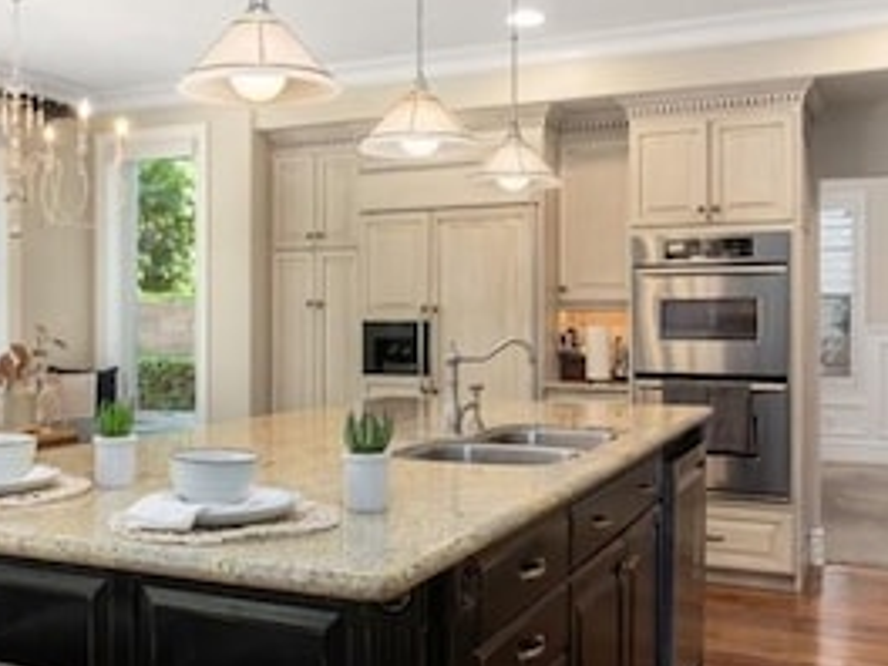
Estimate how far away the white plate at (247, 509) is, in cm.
179.7
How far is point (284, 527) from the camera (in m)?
1.746
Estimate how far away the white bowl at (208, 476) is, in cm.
182.8
